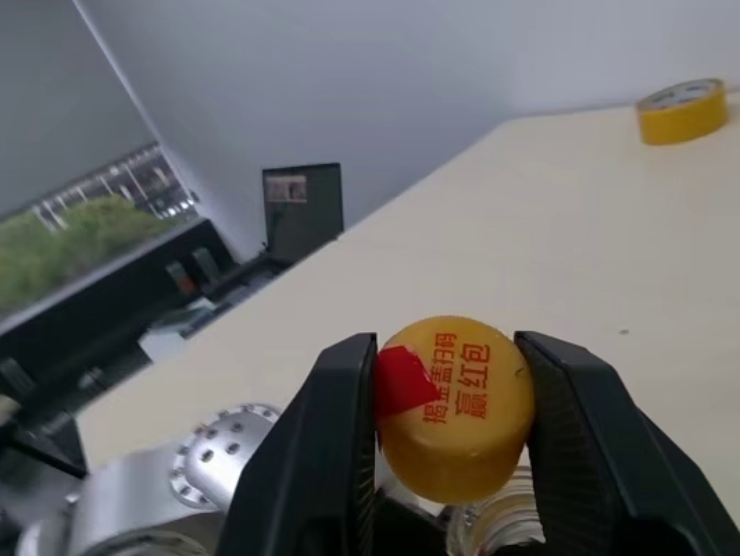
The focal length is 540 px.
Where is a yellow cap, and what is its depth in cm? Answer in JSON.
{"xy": [453, 449], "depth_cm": 8.0}
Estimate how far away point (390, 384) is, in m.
0.087
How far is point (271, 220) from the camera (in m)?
1.140
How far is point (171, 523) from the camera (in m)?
0.207
